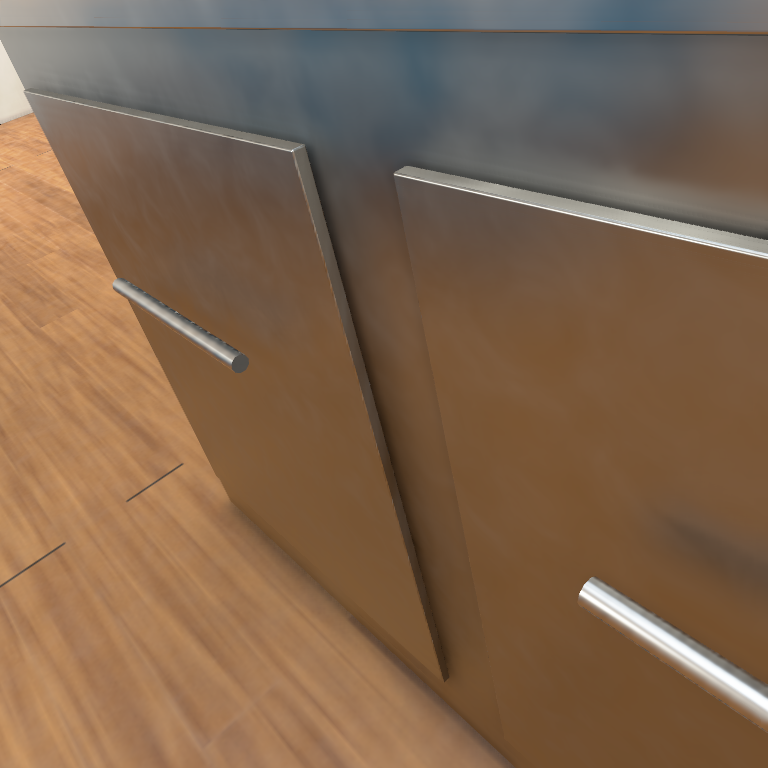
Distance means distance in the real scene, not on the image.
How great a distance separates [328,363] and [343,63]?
0.266 m

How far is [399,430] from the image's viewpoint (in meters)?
0.596

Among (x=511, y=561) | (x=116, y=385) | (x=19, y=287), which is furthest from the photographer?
(x=19, y=287)

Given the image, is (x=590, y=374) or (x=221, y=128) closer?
(x=590, y=374)

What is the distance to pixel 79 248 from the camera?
2661mm

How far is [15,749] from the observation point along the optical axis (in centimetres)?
105.2

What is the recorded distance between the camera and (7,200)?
3.366 meters

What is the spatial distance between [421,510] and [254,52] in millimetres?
418

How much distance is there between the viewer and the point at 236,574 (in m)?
1.234

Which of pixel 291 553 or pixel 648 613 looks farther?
pixel 291 553

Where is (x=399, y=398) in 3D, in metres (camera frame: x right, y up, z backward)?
(0.013, -0.012, -0.562)

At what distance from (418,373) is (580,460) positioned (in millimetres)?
158

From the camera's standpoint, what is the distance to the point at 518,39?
292mm

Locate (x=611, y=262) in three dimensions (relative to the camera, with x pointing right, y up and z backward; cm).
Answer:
(10.1, 5.4, -30.1)

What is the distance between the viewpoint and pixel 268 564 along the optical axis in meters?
1.238

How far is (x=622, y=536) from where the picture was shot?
1.331 ft

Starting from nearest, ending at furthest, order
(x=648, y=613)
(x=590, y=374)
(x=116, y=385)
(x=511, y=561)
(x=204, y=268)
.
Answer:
1. (x=590, y=374)
2. (x=648, y=613)
3. (x=511, y=561)
4. (x=204, y=268)
5. (x=116, y=385)

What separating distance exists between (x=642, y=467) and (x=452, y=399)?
145mm

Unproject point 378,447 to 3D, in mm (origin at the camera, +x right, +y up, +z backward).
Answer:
(-5, -58, -618)

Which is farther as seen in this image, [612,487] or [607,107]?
[612,487]

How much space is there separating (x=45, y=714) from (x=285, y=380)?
79.4cm

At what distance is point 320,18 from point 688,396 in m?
0.245

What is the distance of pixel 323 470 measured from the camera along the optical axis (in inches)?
30.25
